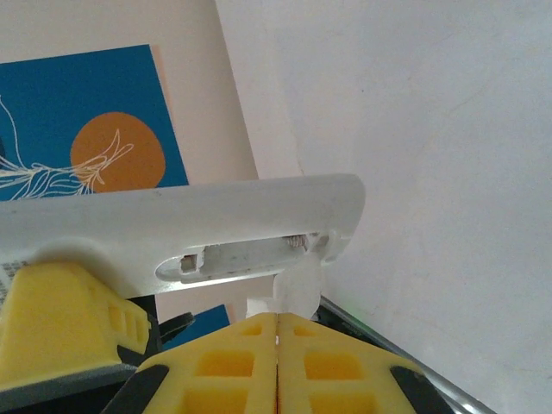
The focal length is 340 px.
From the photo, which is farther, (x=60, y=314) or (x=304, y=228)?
(x=304, y=228)

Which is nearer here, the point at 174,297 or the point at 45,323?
the point at 45,323

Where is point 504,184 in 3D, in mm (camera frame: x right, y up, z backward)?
(147, 15, -215)

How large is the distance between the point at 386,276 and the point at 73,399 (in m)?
0.306

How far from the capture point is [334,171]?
404mm

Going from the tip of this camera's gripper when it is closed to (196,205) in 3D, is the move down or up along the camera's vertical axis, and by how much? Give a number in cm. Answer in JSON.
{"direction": "up", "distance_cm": 3.4}

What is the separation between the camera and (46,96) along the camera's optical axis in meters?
0.571

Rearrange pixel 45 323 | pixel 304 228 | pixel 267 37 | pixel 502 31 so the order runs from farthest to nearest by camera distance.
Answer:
pixel 267 37 > pixel 502 31 > pixel 304 228 > pixel 45 323

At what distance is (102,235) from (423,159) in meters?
0.245

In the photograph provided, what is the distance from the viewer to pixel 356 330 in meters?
0.457

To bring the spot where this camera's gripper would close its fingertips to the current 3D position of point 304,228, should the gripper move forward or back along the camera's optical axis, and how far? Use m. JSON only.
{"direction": "forward", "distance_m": 0.031}

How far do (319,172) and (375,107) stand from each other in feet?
0.470

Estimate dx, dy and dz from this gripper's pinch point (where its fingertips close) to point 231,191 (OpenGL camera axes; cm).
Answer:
(-1.6, 3.9, -2.1)

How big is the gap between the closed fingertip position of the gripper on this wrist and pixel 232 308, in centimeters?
67.5

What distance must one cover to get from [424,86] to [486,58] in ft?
0.163

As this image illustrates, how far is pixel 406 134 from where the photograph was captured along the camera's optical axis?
0.280 m

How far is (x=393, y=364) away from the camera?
0.064 metres

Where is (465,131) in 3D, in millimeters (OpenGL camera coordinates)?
(130, 51, -229)

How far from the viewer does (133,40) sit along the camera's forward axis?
0.613 meters

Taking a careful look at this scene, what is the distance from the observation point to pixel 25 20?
552mm

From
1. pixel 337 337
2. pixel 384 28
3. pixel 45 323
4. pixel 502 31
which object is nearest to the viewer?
pixel 337 337

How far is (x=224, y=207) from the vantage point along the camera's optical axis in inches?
4.42

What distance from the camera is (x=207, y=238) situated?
112 millimetres

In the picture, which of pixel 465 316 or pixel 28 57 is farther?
pixel 28 57

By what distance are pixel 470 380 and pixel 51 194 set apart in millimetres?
657

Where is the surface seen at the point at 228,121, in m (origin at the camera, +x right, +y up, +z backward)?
(-0.094, 0.175, -0.691)

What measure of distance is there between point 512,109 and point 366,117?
13.8cm
